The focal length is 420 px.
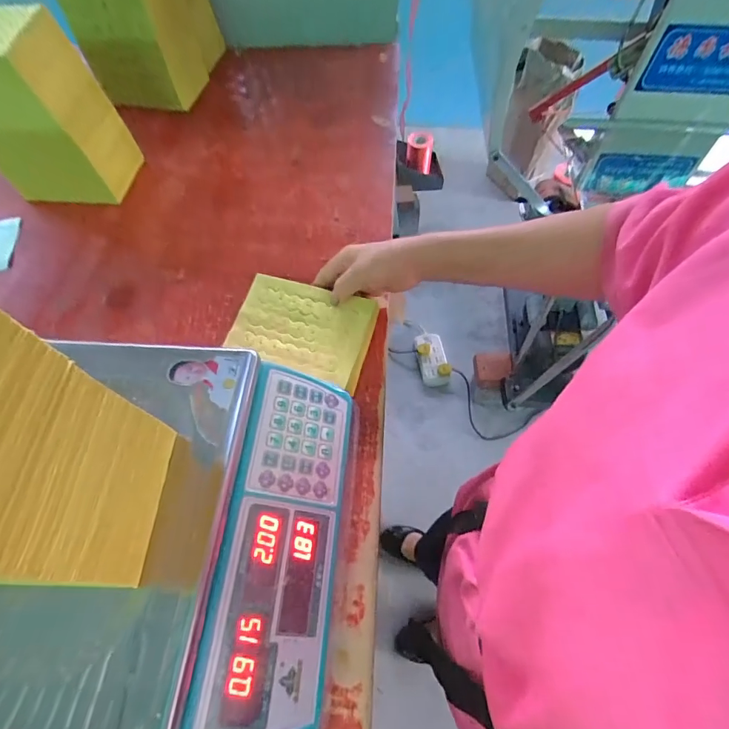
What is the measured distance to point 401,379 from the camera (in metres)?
1.502

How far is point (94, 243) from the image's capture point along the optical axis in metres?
0.606

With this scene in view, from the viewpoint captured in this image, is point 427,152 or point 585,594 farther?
point 427,152

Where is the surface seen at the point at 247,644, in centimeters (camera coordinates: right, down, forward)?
(-8.8, 21.1, 31.3)

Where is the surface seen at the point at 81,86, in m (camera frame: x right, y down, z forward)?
(-0.356, -0.350, 0.524)

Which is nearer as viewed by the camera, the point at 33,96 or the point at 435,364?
the point at 33,96

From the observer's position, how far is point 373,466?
44.6 cm

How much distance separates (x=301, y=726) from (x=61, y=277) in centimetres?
60.3

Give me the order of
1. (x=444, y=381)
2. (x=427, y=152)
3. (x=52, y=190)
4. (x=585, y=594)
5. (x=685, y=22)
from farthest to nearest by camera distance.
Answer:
(x=427, y=152) > (x=444, y=381) > (x=685, y=22) > (x=52, y=190) > (x=585, y=594)

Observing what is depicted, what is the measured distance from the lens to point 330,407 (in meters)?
0.427

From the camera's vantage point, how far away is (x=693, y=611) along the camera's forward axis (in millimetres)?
148

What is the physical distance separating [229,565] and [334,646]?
12.4 centimetres

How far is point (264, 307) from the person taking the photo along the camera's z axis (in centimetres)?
50.8

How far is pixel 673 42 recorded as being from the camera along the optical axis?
0.831 m

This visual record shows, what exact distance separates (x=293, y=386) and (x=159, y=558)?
0.596ft

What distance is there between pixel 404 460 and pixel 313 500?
1080 mm

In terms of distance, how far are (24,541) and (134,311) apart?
379 millimetres

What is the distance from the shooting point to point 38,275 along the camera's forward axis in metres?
0.582

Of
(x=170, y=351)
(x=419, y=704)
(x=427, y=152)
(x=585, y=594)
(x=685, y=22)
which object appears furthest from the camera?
(x=427, y=152)

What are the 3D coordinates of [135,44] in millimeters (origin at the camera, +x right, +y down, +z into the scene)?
(-359, -501, 651)

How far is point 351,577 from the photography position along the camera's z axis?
391mm

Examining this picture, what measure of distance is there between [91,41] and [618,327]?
0.877m

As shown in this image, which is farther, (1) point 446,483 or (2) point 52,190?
(1) point 446,483
